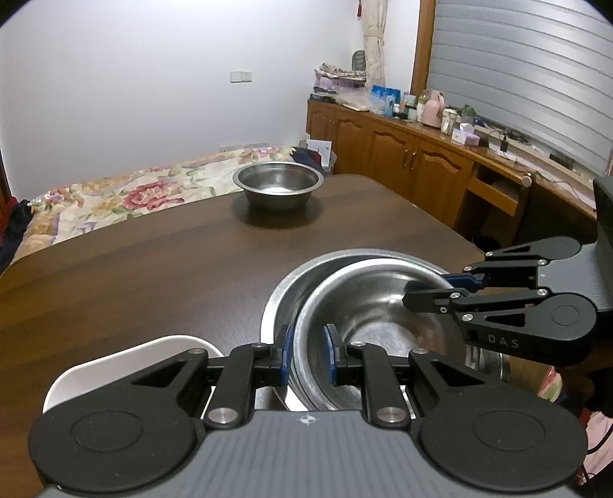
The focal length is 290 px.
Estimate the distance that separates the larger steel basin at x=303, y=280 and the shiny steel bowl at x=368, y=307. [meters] 0.056m
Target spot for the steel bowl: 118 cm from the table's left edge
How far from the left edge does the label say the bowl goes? The label says 118 cm from the table's left edge.
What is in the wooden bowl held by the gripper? It's metal, not wooden, and looks empty.
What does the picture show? Robot grippers hold a metal bowl over a brown table with other dishes, a floral cloth, and a wooden cabinet behind.
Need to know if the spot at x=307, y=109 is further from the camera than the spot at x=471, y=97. yes
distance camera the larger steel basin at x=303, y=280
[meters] 0.192m
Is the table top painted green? No, the table top is dark brown.
